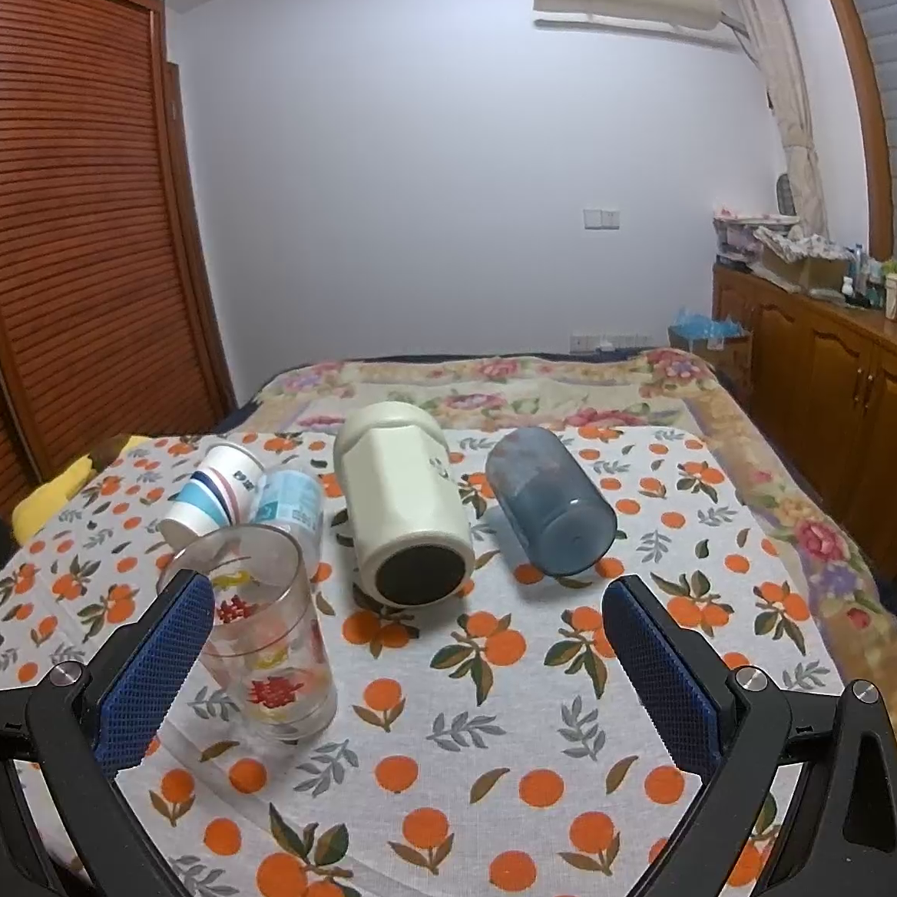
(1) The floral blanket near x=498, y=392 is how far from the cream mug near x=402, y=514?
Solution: Roughly 1035 mm in a straight line.
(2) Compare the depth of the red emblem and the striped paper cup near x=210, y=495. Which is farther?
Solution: The striped paper cup lies farther out.
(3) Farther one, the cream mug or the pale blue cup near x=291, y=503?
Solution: The pale blue cup, I'd say.
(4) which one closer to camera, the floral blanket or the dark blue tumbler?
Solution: The dark blue tumbler is the nearer one.
